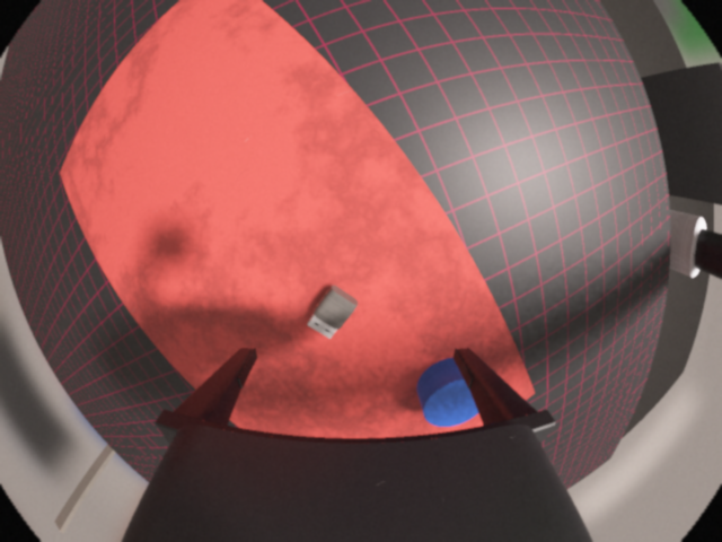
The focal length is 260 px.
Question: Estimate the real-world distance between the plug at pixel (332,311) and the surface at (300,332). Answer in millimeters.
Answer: 34 mm

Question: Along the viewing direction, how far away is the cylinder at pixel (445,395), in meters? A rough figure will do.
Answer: 0.16 m

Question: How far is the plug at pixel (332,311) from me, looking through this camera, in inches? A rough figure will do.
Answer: 6 in

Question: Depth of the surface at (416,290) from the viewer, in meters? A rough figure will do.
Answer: 0.16 m

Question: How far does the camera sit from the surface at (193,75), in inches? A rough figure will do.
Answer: 5 in

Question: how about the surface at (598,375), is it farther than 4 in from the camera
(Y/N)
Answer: Y

